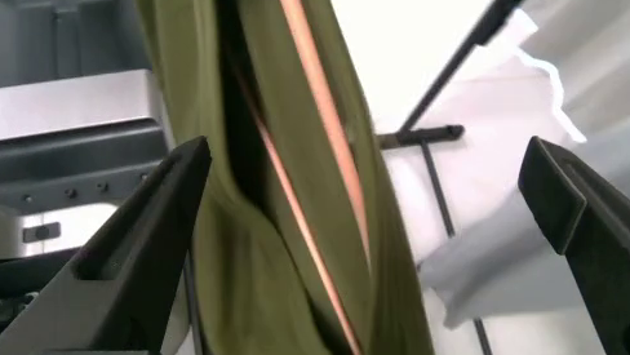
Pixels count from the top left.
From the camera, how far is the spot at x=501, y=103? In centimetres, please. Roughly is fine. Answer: 128 centimetres
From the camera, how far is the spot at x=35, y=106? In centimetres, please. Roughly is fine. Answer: 36 centimetres
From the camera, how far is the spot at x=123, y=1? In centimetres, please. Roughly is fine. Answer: 40 centimetres
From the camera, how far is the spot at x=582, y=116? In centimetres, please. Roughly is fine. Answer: 123 centimetres
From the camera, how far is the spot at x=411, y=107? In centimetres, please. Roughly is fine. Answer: 122 centimetres
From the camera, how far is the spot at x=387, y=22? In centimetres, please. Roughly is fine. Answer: 131 centimetres
